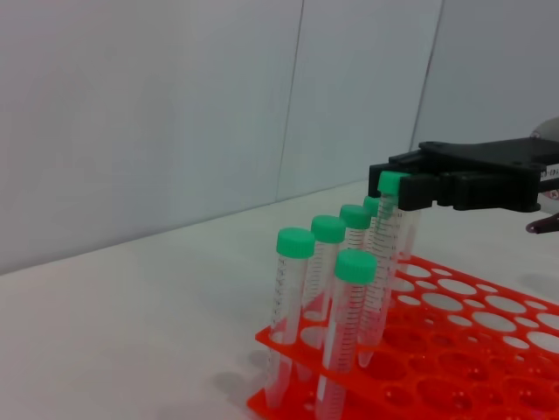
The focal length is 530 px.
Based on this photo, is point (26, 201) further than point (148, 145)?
No

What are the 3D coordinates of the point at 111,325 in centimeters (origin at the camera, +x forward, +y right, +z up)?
(39.7, -12.0, -8.4)

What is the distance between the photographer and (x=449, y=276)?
42.7 cm

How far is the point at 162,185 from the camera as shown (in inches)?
21.65

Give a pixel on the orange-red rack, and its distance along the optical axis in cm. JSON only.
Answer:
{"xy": [472, 350], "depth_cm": 32.6}

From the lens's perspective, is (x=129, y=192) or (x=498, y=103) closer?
(x=129, y=192)

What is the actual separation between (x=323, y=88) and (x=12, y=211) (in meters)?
0.425

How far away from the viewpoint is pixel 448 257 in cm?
61.7

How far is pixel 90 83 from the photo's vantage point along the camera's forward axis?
1.481ft

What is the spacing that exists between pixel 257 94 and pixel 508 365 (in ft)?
1.328

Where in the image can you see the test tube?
(381,262)

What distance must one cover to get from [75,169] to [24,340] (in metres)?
0.161

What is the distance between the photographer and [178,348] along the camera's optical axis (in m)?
0.380

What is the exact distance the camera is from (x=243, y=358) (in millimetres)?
381

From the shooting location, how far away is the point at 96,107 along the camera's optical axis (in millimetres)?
463

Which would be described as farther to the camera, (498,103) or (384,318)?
(498,103)

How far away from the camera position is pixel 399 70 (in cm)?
85.6

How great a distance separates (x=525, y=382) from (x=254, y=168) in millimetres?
418

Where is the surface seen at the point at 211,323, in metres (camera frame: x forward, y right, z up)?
(0.417, -0.048, -0.087)
